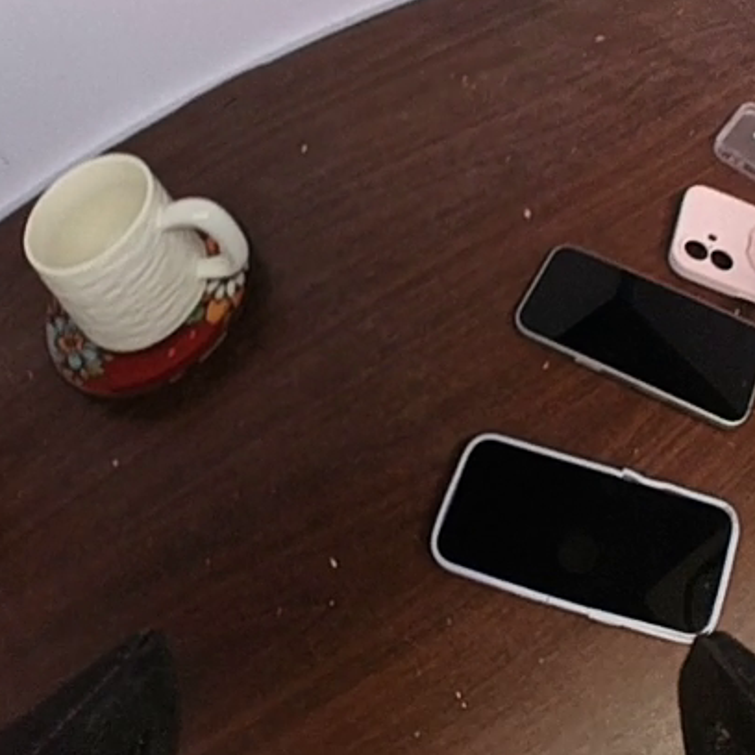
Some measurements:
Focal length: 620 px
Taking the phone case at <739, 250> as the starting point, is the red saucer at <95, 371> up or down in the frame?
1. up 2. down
2
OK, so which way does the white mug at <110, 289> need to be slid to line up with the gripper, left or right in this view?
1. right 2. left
1
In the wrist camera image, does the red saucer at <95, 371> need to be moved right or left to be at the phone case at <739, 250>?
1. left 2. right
2
